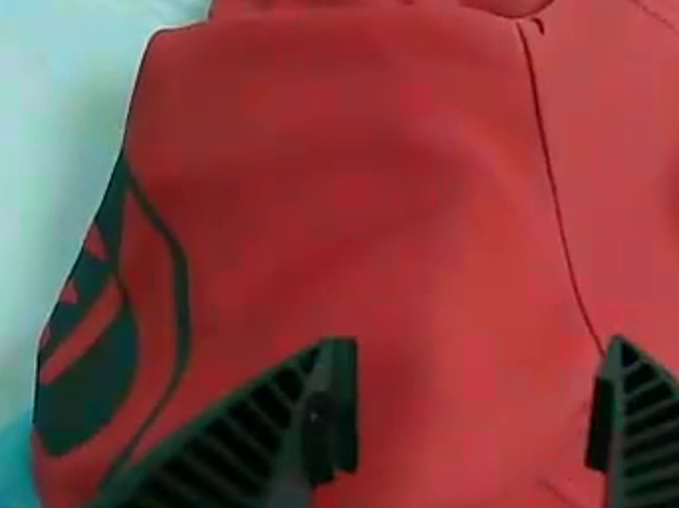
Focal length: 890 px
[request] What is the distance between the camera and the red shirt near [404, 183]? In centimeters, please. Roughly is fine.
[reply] 17 cm
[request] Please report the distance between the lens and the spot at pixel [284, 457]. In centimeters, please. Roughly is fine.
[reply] 11 cm
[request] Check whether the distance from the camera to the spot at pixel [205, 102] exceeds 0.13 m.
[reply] yes
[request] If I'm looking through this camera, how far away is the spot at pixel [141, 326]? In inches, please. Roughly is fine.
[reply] 8 in
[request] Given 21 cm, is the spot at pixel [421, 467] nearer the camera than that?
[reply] yes
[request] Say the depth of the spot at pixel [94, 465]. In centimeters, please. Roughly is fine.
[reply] 19 cm
